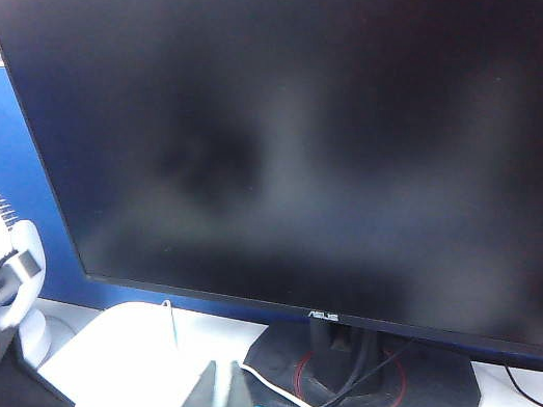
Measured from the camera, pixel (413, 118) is 32 cm away.
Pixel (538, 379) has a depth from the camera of 53 cm.
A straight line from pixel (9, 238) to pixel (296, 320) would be 41 cm long.
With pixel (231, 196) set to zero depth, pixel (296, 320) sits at 23 cm.
